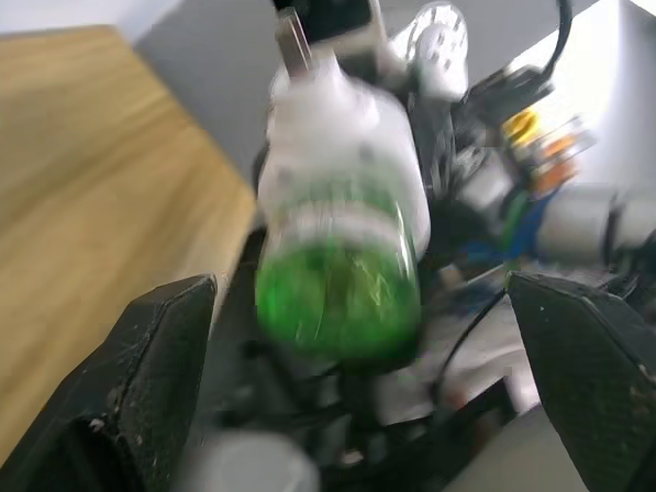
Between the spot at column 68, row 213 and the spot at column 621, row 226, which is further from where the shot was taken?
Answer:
spot at column 68, row 213
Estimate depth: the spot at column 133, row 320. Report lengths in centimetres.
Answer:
7.2
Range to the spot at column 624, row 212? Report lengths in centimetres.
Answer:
28.3
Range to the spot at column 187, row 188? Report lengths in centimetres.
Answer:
50.9
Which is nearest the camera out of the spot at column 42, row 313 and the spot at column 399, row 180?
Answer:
spot at column 399, row 180
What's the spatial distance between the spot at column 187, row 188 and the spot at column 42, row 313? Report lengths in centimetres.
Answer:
24.5
